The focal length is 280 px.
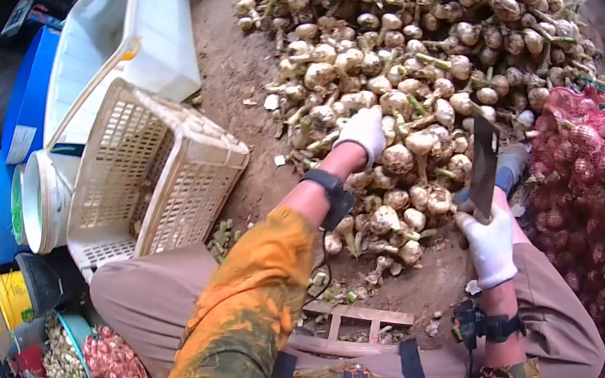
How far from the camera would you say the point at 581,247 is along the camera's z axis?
354mm

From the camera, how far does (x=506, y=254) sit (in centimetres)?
25.8

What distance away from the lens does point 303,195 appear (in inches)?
14.60

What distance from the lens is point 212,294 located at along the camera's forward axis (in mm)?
250

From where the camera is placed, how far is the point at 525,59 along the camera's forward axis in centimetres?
44.7

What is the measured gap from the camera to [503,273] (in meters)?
0.25

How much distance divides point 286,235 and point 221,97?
62.0cm

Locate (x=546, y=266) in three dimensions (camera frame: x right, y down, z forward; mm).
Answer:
(436, 129, 338)

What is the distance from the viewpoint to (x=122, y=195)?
808mm

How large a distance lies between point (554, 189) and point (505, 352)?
0.43 metres

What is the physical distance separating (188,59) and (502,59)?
0.90 metres

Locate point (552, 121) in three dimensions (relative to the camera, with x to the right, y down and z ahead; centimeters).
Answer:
(52.8, -17.0, 40.2)

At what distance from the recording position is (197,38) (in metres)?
0.85

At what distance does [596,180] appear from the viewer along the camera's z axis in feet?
0.91

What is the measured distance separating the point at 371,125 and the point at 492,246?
0.881 feet

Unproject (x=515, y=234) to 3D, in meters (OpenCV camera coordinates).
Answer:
(0.412, 0.078, 0.416)
